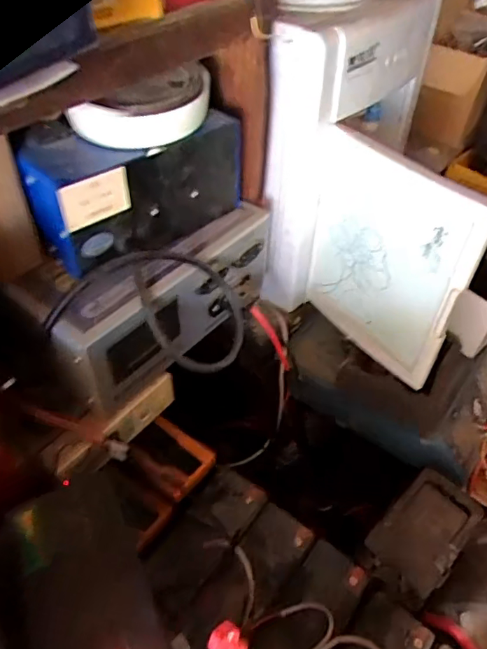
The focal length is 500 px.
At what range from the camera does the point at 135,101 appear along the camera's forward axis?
16.19 inches

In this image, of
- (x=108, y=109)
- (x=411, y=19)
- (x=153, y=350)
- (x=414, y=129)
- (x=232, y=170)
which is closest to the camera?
(x=108, y=109)

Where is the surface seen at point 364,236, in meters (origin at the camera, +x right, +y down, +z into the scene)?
(0.133, -0.097, 0.553)

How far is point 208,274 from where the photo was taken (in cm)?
49.5

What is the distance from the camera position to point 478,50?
763mm

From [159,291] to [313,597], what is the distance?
38.7 cm

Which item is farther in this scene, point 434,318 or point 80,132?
point 434,318

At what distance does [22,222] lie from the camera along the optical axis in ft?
1.45

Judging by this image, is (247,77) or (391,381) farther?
(391,381)

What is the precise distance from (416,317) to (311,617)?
0.35m

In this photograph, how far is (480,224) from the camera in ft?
1.38

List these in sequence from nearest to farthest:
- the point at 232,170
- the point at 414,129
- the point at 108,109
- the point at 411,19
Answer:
the point at 108,109 → the point at 232,170 → the point at 411,19 → the point at 414,129

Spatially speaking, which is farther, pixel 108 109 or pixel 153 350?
pixel 153 350

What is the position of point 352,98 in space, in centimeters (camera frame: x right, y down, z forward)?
(11.1, -23.0, 51.2)

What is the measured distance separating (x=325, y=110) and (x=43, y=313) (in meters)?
0.34

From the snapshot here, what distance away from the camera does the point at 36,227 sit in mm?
448

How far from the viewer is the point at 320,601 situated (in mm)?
567

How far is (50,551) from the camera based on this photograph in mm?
369

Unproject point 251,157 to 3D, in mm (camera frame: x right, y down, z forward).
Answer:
(9, -182, 549)

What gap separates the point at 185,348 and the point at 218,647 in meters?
0.30

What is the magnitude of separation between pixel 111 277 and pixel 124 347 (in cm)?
6.2

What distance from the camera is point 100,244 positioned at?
42.9 cm

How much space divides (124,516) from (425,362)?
431mm
